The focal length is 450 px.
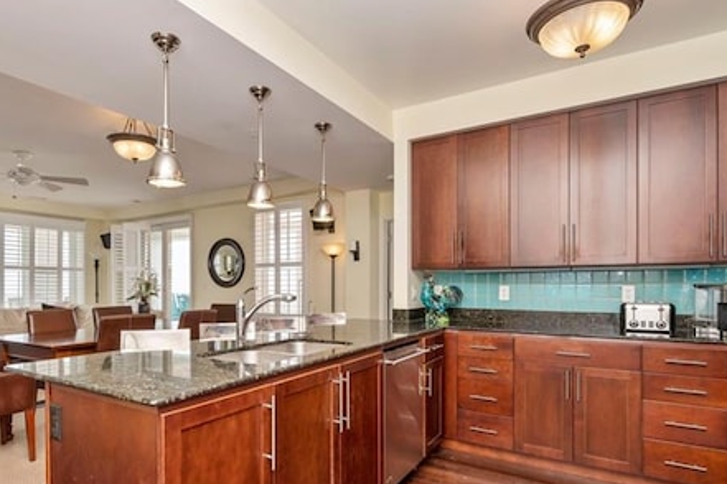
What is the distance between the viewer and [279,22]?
8.05 ft

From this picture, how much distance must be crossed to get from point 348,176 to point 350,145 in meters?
1.08

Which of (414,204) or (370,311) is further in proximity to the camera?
(370,311)

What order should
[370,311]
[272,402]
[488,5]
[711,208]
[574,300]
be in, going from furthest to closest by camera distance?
1. [370,311]
2. [574,300]
3. [711,208]
4. [488,5]
5. [272,402]

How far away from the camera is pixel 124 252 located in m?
7.67

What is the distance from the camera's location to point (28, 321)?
378 centimetres

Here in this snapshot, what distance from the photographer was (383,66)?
10.1 feet

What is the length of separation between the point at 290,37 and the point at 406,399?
2.16m

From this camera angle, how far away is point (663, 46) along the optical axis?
306cm

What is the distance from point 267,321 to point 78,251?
21.7ft

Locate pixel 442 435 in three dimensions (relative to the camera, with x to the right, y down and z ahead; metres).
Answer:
(0.56, 1.41, 3.18)

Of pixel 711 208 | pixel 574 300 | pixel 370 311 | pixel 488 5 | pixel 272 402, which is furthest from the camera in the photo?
pixel 370 311

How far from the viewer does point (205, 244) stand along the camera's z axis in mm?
7073

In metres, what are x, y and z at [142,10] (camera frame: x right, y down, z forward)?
(-0.91, -0.94, 1.84)

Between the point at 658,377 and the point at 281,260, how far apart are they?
15.3 feet

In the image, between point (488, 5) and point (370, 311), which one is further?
point (370, 311)

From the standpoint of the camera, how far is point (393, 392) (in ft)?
8.10

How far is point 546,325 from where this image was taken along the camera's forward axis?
3.39 m

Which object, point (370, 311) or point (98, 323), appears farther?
point (370, 311)

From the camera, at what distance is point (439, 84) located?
135 inches

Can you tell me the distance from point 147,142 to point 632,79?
11.3 feet

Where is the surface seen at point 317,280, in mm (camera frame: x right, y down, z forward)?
(-655, 549, 6058)

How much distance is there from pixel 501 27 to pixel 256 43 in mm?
1376
